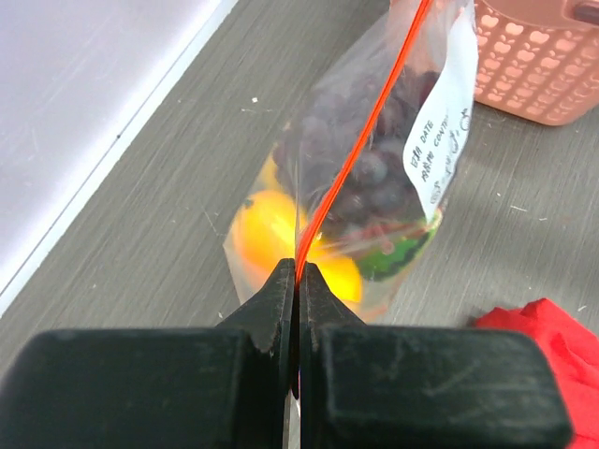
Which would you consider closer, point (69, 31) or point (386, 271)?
point (386, 271)

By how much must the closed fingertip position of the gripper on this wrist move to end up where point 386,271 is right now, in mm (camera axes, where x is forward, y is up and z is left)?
(45, -7, -48)

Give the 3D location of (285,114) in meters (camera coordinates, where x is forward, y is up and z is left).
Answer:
(0.447, 0.137, 0.017)

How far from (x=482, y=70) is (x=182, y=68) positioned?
1.179ft

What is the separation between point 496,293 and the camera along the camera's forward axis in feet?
1.214

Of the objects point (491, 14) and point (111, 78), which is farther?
point (111, 78)

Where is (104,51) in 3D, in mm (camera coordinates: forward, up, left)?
(396, 191, 214)

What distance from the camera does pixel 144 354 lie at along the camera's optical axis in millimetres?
33

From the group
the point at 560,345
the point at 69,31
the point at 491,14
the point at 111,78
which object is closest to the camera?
the point at 560,345

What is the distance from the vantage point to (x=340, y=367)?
33 millimetres

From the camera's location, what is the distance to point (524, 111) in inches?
15.92

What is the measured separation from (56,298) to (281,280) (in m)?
0.384

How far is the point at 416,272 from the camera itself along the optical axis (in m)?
0.381

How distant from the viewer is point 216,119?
45.1 centimetres

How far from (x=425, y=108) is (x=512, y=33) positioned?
0.211 metres

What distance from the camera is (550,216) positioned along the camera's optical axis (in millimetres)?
390

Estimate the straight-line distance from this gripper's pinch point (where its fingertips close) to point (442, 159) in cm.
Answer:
10.2

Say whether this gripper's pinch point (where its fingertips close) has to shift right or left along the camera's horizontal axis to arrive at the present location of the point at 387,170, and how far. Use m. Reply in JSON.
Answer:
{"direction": "right", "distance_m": 0.046}

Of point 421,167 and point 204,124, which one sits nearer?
point 421,167

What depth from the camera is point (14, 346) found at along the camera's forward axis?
1.256ft

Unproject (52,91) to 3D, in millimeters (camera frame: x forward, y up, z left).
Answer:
(366, 137, 249)

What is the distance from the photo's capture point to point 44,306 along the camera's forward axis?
15.51 inches

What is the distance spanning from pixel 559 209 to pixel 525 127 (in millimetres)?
102

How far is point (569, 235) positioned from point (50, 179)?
56.8cm

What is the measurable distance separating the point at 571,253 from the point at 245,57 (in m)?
0.442

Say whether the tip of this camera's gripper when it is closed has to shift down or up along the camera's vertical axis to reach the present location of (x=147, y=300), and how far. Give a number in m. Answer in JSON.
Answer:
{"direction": "down", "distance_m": 0.062}

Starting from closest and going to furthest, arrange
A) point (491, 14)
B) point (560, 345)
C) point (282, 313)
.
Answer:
point (282, 313) → point (560, 345) → point (491, 14)
